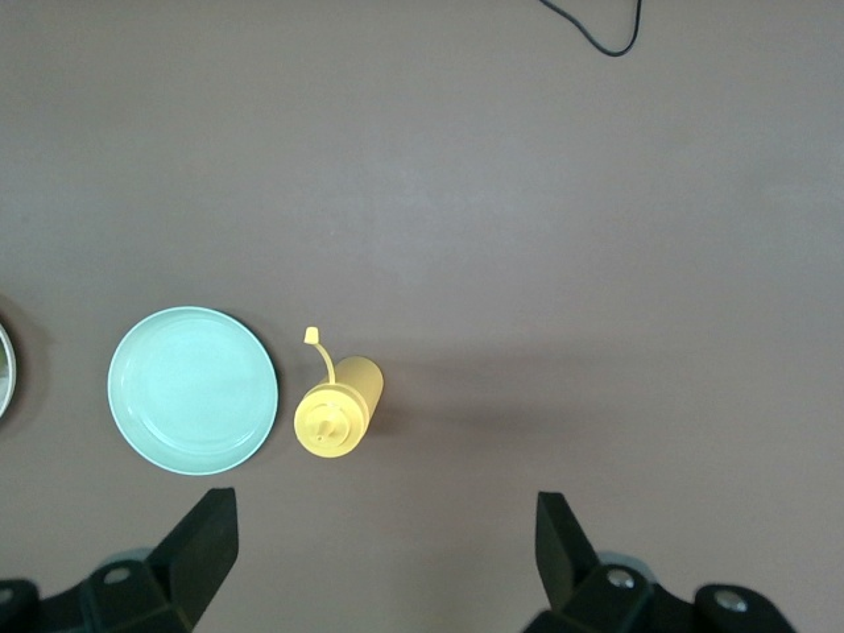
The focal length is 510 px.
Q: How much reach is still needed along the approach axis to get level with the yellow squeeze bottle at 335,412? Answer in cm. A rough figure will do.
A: 27 cm
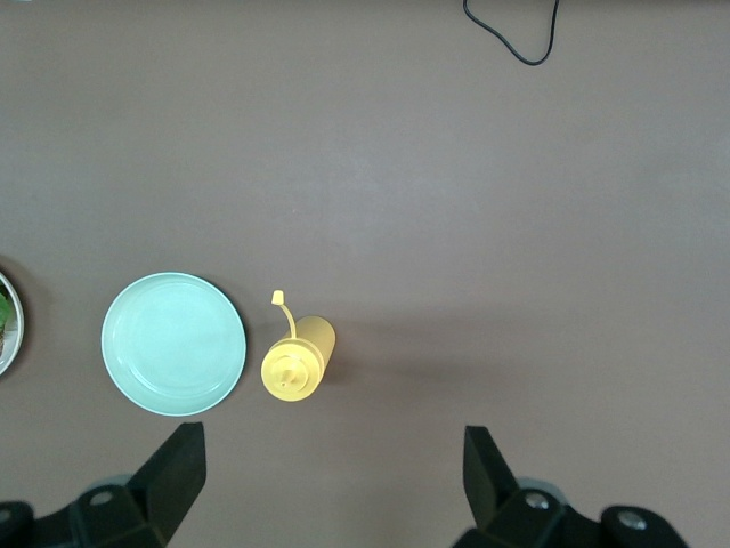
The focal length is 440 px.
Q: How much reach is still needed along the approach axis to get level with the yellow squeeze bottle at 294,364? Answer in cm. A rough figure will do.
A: 28 cm
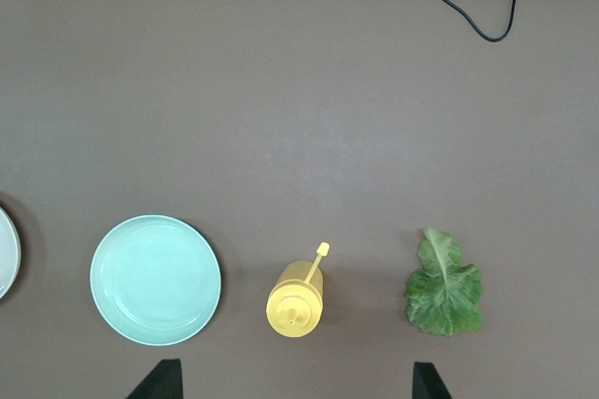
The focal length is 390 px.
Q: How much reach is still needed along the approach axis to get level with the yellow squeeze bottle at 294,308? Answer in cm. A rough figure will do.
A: 26 cm
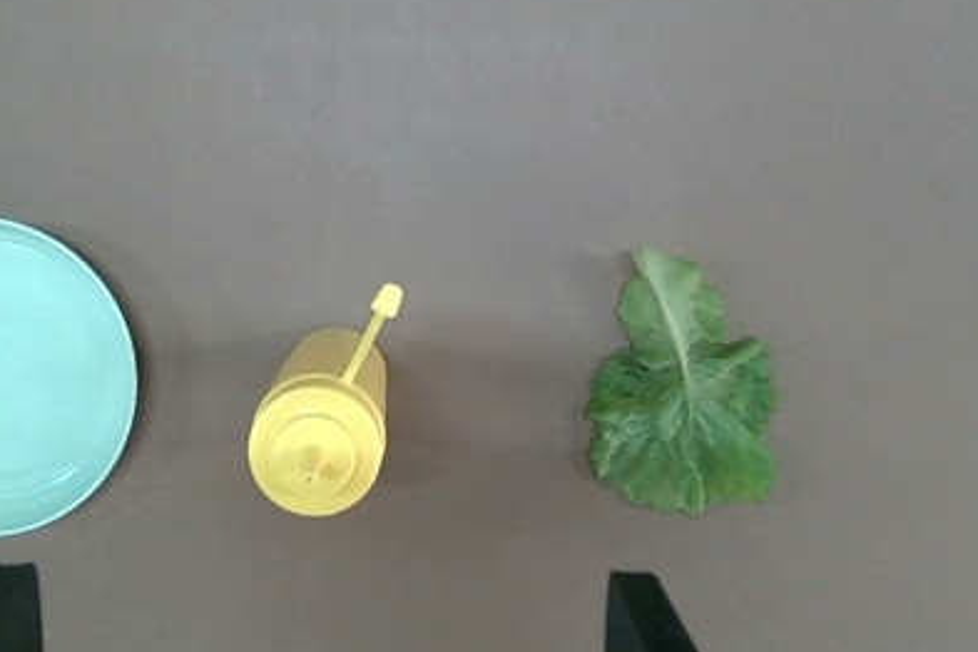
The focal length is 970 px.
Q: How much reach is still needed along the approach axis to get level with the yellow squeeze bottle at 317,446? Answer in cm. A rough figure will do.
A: 26 cm
